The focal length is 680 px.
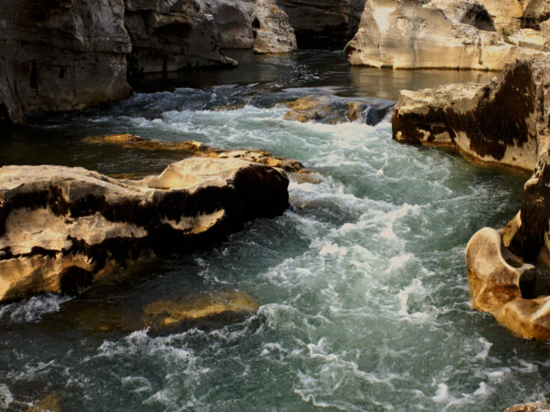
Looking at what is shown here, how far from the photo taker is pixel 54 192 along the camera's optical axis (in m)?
7.11

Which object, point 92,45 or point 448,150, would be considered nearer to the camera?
point 448,150

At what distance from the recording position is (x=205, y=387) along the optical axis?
547 centimetres

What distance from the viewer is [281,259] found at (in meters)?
7.90

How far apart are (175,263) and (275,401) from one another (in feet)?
9.27

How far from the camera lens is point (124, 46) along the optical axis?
700 inches

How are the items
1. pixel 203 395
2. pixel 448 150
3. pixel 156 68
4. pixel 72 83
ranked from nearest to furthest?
pixel 203 395 → pixel 448 150 → pixel 72 83 → pixel 156 68

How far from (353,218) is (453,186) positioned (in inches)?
89.7

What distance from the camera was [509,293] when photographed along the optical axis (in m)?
6.59

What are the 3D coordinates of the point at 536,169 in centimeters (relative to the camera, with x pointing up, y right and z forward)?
(44, 316, 808)

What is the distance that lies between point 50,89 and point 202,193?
9718 millimetres

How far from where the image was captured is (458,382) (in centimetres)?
544

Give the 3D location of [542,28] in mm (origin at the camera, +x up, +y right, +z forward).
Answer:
(6523, 9817, 24742)

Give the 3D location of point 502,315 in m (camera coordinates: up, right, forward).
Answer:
(-1.05, 2.19, 6.37)

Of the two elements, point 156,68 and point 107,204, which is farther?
point 156,68

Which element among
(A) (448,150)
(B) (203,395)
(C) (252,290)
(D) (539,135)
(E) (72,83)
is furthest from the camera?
(E) (72,83)

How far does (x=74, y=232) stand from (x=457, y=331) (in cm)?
399

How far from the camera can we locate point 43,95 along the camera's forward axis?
16233mm

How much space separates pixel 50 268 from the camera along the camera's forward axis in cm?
695

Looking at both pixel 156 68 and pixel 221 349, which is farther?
pixel 156 68

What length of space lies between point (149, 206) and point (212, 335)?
2015 millimetres

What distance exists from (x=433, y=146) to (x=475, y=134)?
1.24 meters

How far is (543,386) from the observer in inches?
210
